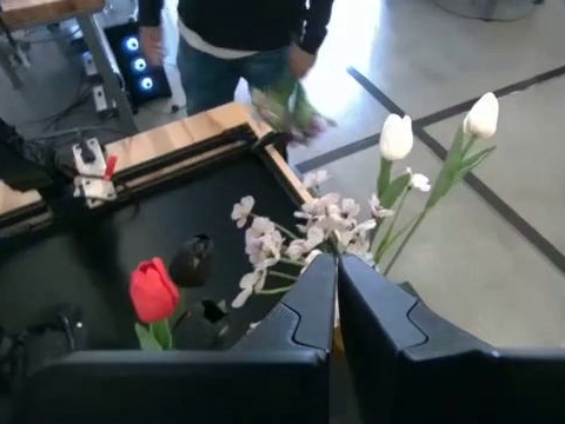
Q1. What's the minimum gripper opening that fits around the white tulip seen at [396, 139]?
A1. 31 mm.

